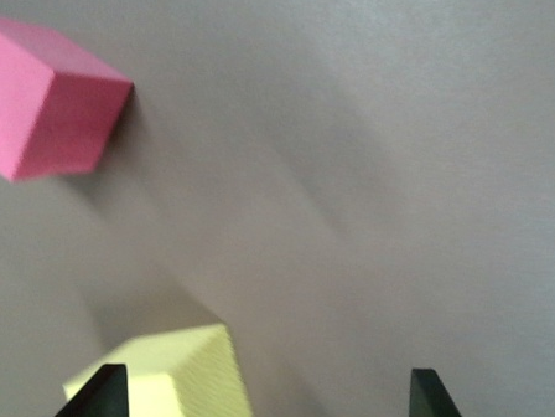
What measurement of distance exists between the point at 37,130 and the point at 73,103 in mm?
22

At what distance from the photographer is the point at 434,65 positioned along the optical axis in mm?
223

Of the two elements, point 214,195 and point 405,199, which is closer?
point 405,199

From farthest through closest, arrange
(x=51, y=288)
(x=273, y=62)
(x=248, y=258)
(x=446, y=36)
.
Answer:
(x=51, y=288) > (x=248, y=258) > (x=273, y=62) > (x=446, y=36)

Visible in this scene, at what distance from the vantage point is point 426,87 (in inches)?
8.86

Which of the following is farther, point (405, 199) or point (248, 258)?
point (248, 258)

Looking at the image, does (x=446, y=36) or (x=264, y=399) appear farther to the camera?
(x=264, y=399)

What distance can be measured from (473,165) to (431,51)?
57 mm

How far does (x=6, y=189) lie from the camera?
31.0 cm

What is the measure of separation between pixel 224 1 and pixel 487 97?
0.139 metres

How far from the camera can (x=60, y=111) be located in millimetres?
236

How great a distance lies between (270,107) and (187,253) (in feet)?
0.315

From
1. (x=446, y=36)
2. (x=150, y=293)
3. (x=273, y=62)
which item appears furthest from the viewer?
(x=150, y=293)

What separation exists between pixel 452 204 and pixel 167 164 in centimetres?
15.5

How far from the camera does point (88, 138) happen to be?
267 mm

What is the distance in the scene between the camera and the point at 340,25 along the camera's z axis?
233 millimetres

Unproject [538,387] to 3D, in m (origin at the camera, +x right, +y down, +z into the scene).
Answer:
(0.130, 0.089, 0.231)

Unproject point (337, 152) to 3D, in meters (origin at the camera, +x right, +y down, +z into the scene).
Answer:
(0.031, -0.029, 0.243)

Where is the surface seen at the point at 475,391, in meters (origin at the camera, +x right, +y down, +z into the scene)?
(0.101, 0.094, 0.240)

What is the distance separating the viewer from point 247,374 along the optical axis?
0.279 meters

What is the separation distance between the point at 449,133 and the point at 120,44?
183mm

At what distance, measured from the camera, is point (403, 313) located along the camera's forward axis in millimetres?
245

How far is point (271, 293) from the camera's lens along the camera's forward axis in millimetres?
266
